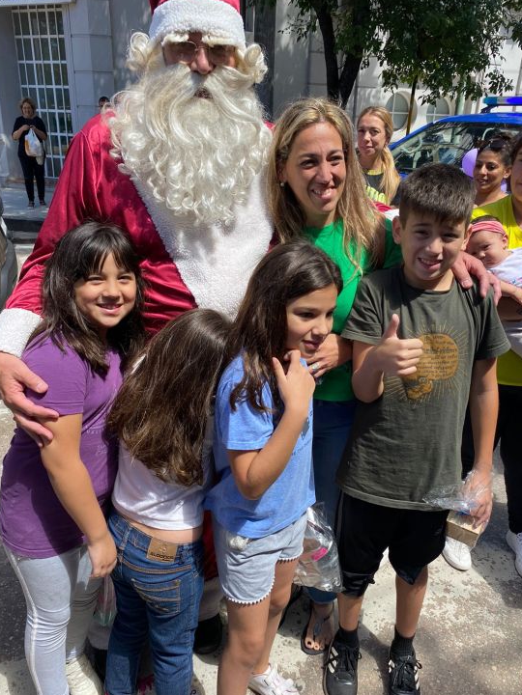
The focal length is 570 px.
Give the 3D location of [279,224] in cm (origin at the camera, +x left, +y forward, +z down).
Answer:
(-6, 180, -39)

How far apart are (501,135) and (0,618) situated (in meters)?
4.28

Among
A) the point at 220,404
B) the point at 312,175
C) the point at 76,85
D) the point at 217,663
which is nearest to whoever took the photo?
the point at 220,404

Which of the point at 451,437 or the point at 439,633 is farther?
the point at 439,633

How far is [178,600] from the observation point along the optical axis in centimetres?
151

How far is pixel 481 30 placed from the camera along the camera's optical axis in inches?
298

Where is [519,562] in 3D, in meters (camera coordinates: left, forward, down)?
(-1.18, 2.58, 0.98)

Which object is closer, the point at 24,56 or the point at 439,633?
the point at 439,633

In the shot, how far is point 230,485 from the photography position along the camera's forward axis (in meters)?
1.49

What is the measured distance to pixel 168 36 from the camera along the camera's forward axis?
174cm

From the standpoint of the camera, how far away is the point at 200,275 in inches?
68.8

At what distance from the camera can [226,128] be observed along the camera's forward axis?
1.81 meters

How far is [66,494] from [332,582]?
0.93 m

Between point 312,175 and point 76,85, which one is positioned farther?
point 76,85

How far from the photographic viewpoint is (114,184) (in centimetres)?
176

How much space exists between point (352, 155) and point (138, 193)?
0.67m

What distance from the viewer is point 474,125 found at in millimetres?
5967

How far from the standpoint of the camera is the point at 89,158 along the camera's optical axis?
1.75m

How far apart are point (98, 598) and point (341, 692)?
0.88 metres

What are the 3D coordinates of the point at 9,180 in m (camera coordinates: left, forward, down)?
(5.25, 11.79, -3.49)

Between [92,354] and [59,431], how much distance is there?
215mm

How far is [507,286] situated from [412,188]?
615 millimetres

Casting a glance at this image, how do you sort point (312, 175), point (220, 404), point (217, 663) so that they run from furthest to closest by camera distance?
1. point (217, 663)
2. point (312, 175)
3. point (220, 404)
